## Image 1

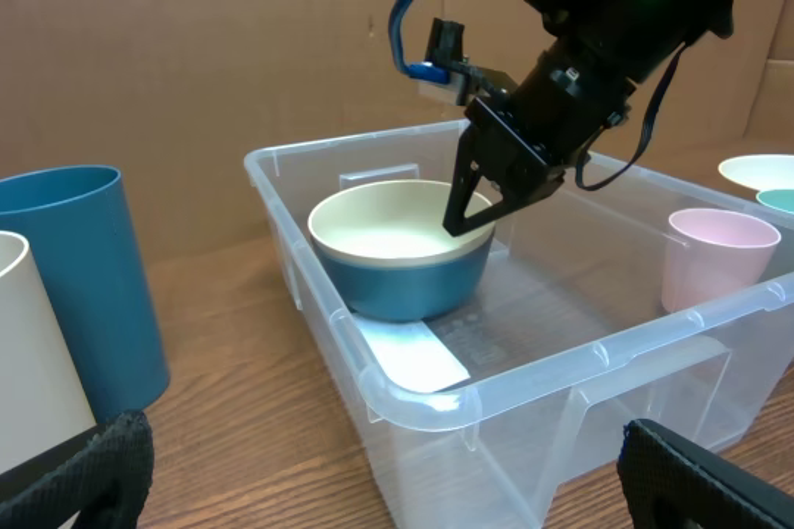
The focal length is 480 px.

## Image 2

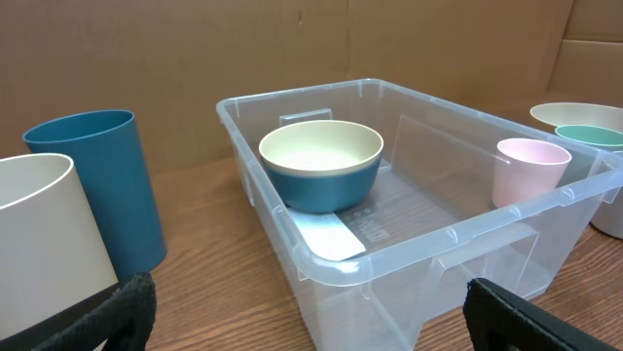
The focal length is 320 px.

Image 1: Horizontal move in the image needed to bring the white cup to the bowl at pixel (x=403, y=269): right.
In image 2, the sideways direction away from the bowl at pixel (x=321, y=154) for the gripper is left.
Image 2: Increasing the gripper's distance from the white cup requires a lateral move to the right.
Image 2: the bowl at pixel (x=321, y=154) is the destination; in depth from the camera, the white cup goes farther
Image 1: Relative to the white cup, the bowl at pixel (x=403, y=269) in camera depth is farther.
